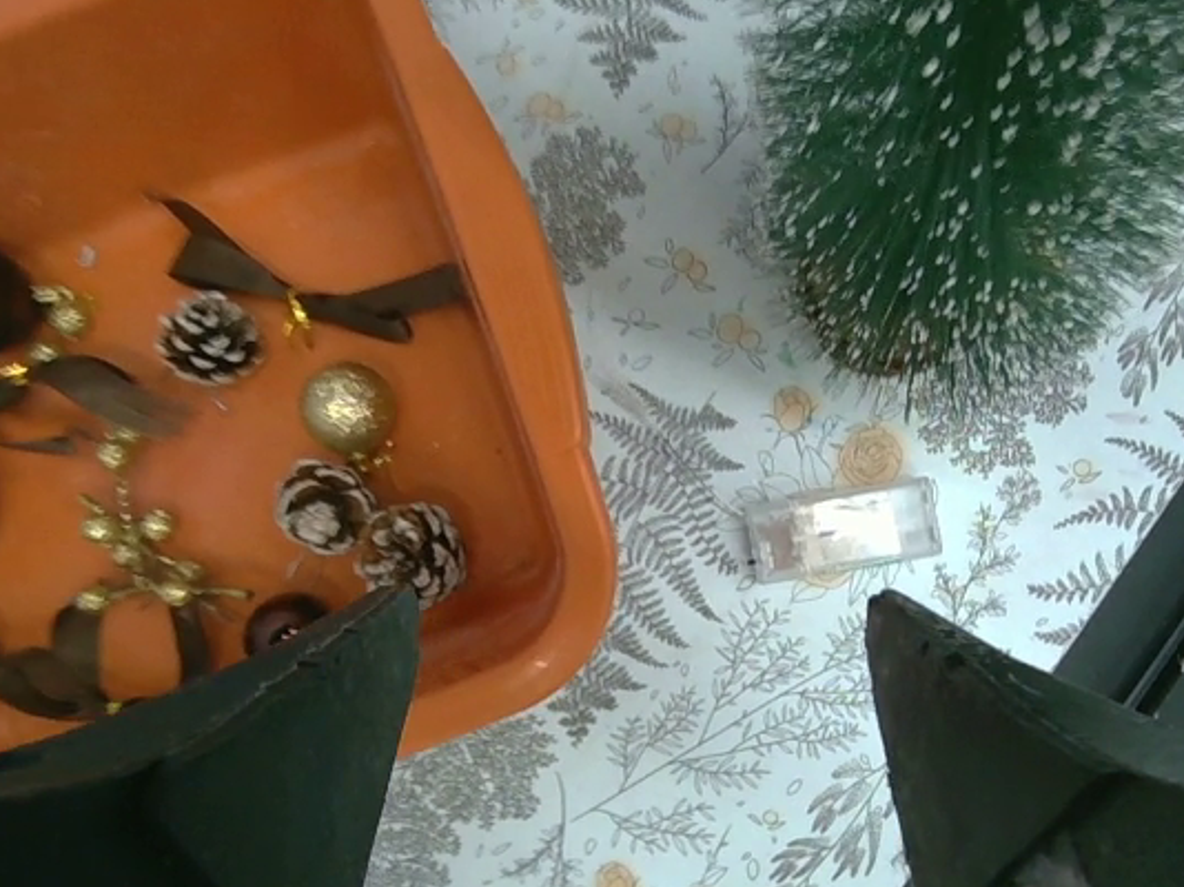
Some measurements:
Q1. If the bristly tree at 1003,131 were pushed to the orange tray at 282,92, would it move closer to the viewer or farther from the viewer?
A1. farther

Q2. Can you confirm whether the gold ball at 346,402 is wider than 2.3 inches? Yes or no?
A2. no

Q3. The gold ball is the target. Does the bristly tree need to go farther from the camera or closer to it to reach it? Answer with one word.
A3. farther

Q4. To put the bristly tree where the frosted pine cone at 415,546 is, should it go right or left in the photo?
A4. left

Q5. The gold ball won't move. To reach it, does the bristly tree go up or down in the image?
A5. down

